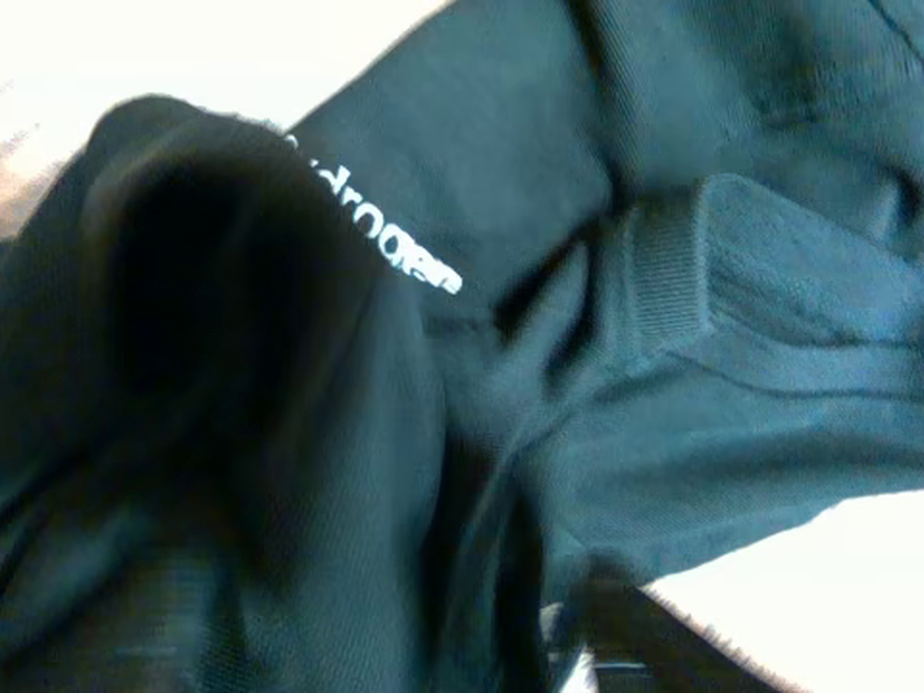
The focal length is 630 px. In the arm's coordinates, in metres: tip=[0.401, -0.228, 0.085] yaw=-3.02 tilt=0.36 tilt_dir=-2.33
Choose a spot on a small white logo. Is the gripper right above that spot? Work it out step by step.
Small white logo: at (410, 258)
Where the gripper would land: (351, 511)
Offset right in the picture ≈ 0.025 m
Offset up in the picture ≈ 0.040 m
Picture right, in the arm's axes = (cos(yaw), sin(yaw)) = (cos(-3.02), sin(-3.02)) = (-0.993, -0.121)
Picture up, in the arm's axes = (-sin(yaw), cos(yaw)) = (0.121, -0.993)
Move = offset right · picture right + offset up · picture up = 0.025 · (-0.993, -0.121) + 0.040 · (0.121, -0.993) = (-0.020, -0.043) m
New position = tip + move = (0.401, -0.228) + (-0.020, -0.043) = (0.381, -0.271) m
Length of the move = √((-0.020)² + (-0.043)²) = 0.047 m
Lined up (within 0.02 m)? 0.047 ≥ 0.02, so no
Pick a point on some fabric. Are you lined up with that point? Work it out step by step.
Fabric: at (187, 453)
Where the gripper would land: (351, 511)
Offset right in the picture ≈ -0.029 m
Offset up in the picture ≈ 0.004 m
Picture right, in the arm's axes = (cos(yaw), sin(yaw)) = (cos(-3.02), sin(-3.02)) = (-0.993, -0.121)
Picture up, in the arm's axes = (-sin(yaw), cos(yaw)) = (0.121, -0.993)
Move = offset right · picture right + offset up · picture up = -0.029 · (-0.993, -0.121) + 0.004 · (0.121, -0.993) = (0.029, 0.000) m
New position = tip + move = (0.401, -0.228) + (0.029, 0.000) = (0.430, -0.228) m
Length of the move = √(0.029² + 0.000²) = 0.029 m
Lined up (within 0.02 m)? 0.029 ≥ 0.02, so no
